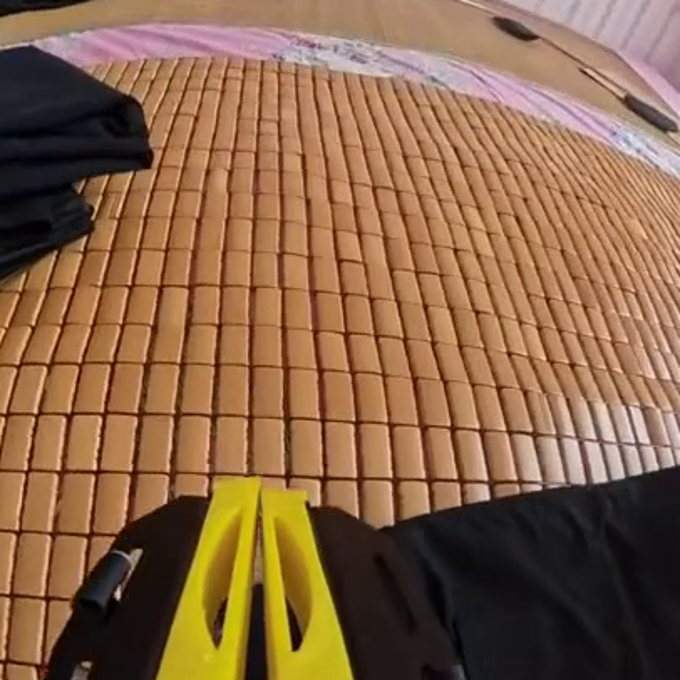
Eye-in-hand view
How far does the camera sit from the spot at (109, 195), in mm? The spot at (109, 195) is at a depth of 417 millimeters.
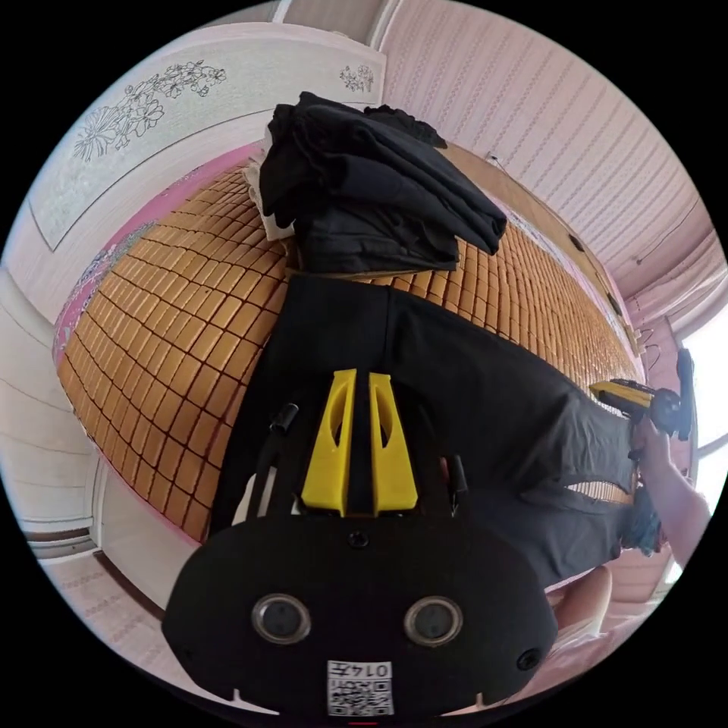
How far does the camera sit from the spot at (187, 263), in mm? The spot at (187, 263) is at a depth of 203 millimeters.
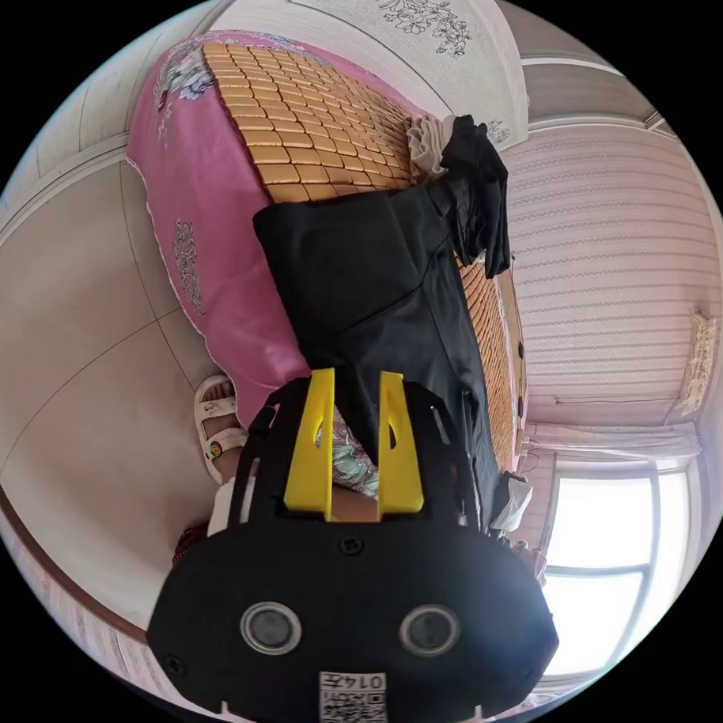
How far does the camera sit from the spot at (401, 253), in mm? The spot at (401, 253) is at a depth of 234 millimeters.
